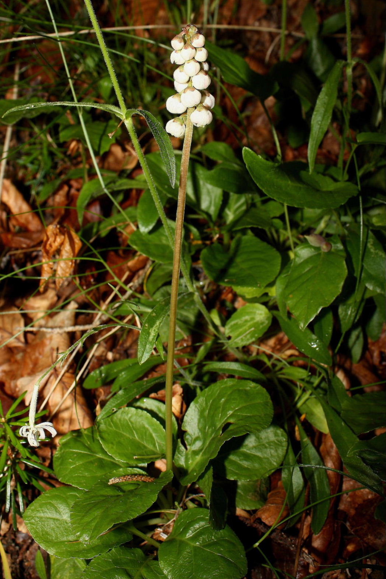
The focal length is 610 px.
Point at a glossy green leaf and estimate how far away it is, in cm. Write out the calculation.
Location: (297, 183)
Opposite edges: (247, 167), (349, 198)
Apparent size = sqrt((349 - 247)^2 + (198 - 167)^2) = 107 px
True size: about 4.7 cm
Distance = focal length * true size / apparent size = 610 * 4.7 / 107 = 26.8 cm
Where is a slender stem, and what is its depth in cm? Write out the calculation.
Location: (176, 282)
Opposite edges: (168, 467), (191, 108)
Apparent size = sqrt((191 - 168)^2 + (467 - 108)^2) = 360 px
True size: about 13.2 cm
Distance = focal length * true size / apparent size = 610 * 13.2 / 360 = 22.4 cm
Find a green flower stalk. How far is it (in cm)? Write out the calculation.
Location: (182, 125)
Opposite edges: (168, 469), (193, 24)
Apparent size = sqrt((193 - 168)^2 + (469 - 24)^2) = 446 px
True size: about 14.9 cm
Distance = focal length * true size / apparent size = 610 * 14.9 / 446 = 20.4 cm
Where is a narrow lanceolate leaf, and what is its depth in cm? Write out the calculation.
Location: (323, 112)
Opposite edges: (309, 171), (338, 60)
Apparent size = sqrt((338 - 309)^2 + (171 - 60)^2) = 115 px
True size: about 5.5 cm
Distance = focal length * true size / apparent size = 610 * 5.5 / 115 = 29.2 cm
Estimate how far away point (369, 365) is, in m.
0.337
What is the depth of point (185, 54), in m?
0.199
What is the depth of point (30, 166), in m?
0.438
